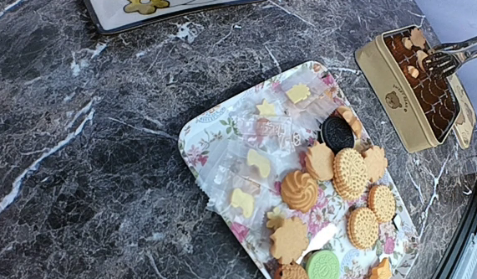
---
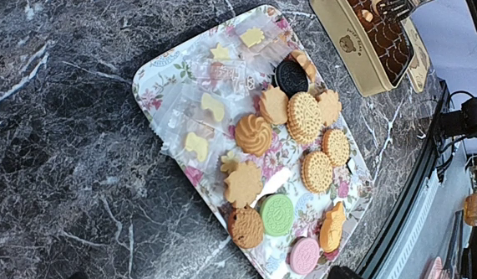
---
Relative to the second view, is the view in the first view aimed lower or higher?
higher

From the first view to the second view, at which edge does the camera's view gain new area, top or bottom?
bottom

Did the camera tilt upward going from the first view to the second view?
no

